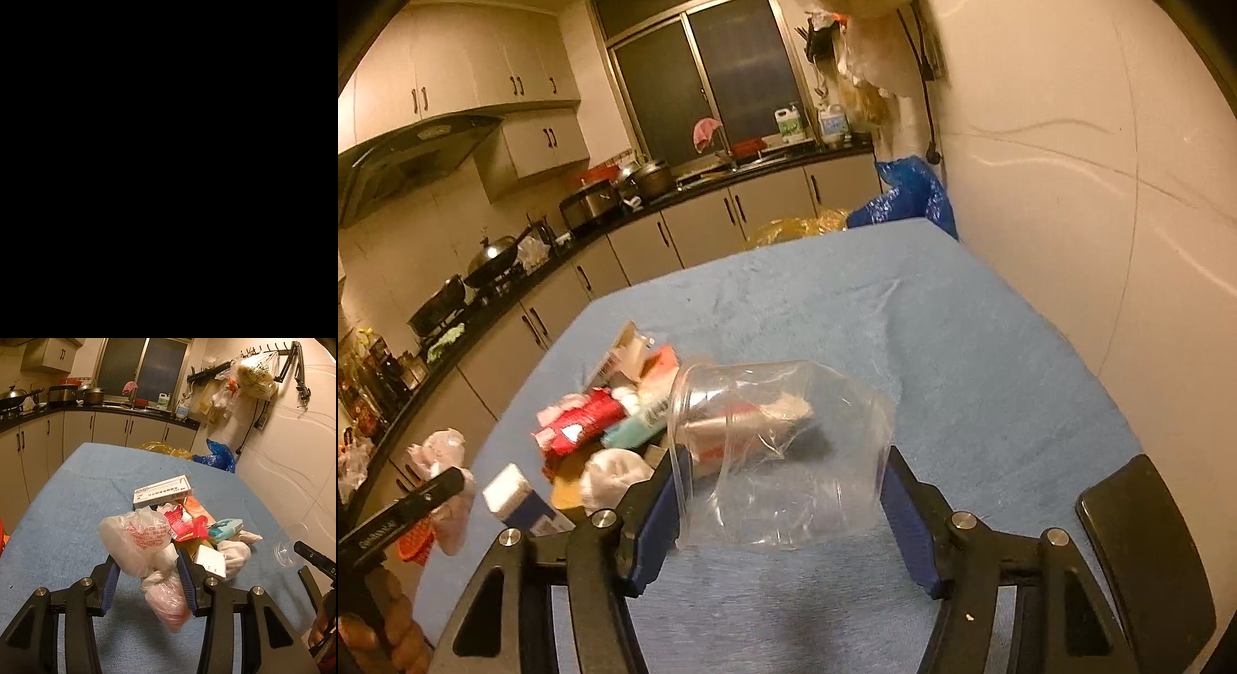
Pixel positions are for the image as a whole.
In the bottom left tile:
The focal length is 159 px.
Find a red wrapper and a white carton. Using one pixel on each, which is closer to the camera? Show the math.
Red wrapper: at (184, 526), depth ≈ 22.4 cm
White carton: at (162, 491), depth ≈ 29.5 cm
Compare the depths: 22.4 < 29.5
Closer to the camera: red wrapper
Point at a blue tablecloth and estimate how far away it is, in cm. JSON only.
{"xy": [67, 498], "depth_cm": 27.8}
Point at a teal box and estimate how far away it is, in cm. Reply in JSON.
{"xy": [226, 529], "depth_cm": 23.3}
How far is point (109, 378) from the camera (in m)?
1.497
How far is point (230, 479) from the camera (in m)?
0.592
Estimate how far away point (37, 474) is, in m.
1.112
